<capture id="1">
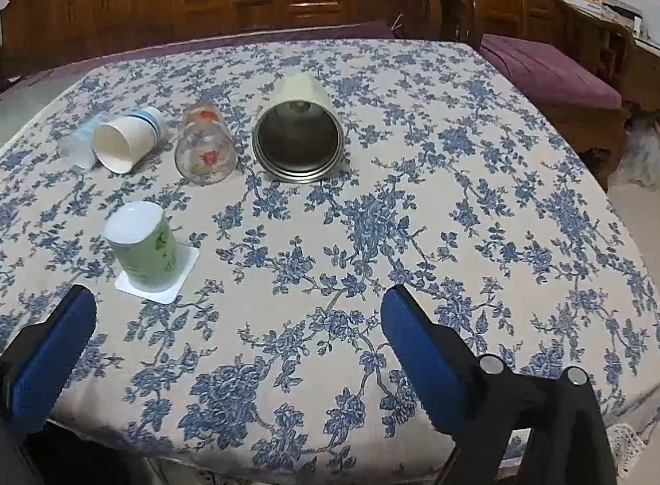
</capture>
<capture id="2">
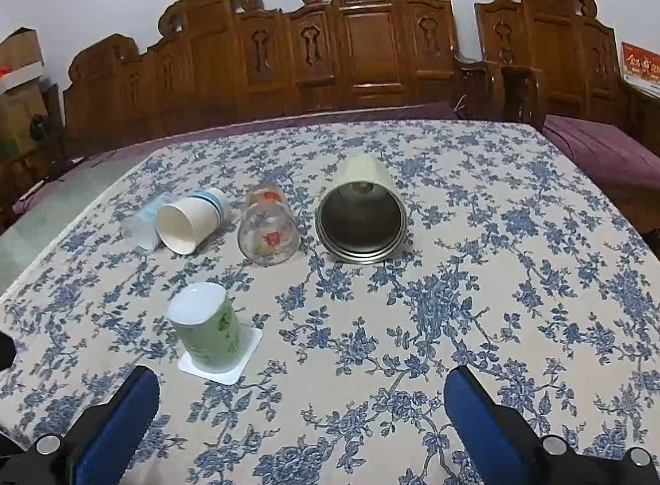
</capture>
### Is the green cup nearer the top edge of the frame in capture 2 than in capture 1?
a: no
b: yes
a

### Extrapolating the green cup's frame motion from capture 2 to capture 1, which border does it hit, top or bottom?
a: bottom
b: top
b

